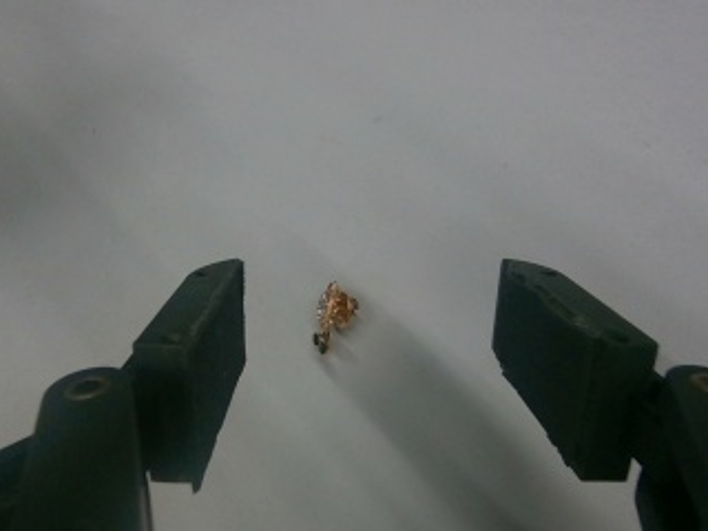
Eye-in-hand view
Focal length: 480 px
From the spot at [231, 133], how far is the small gold trinket near [337, 310]?
Answer:
About 83 millimeters
Need depth of the small gold trinket near [337, 310] from the camera.
Answer:
About 139 millimeters
Nearer to camera: the spot at [620, 350], or the spot at [501, 224]?
Answer:
The spot at [620, 350]
Report the depth value at the white bench near [525, 133].
Answer:
About 155 millimeters
What's the camera's distance to the spot at [704, 147]?
Answer:
About 143 millimeters
